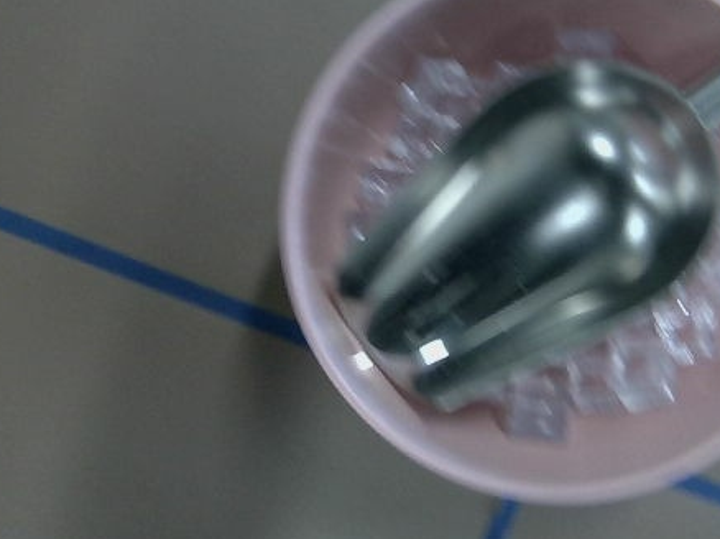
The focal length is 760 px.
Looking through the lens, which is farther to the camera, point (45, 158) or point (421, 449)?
point (45, 158)

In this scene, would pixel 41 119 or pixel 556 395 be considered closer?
pixel 556 395

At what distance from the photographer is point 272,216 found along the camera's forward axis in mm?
359

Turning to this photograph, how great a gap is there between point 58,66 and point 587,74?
0.788 feet

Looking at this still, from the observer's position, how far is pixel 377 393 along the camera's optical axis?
0.930 ft

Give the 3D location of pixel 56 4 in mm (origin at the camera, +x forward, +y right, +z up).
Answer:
(361, -139, 122)

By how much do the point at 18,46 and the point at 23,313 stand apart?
0.122m

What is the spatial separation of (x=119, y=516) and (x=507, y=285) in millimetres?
207

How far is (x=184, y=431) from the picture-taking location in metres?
0.356

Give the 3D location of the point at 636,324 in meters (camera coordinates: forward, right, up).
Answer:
(0.310, 0.116, -0.023)

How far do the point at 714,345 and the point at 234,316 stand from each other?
21.1 cm

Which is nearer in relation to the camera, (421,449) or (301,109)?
(421,449)

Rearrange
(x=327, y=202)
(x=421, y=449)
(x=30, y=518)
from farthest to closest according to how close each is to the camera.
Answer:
(x=30, y=518)
(x=327, y=202)
(x=421, y=449)

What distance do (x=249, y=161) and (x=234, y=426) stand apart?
12.3 cm

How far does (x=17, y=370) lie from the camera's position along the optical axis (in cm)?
35.7

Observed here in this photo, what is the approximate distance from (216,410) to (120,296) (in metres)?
0.068

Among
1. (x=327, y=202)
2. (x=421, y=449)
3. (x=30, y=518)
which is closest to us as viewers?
(x=421, y=449)

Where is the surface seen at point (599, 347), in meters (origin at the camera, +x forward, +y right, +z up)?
(0.311, 0.100, -0.033)

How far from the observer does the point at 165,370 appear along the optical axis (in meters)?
0.357

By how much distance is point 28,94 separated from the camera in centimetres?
36.0

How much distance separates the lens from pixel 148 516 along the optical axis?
0.355 metres

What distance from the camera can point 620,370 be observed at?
1.016 feet

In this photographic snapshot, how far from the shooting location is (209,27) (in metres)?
0.361
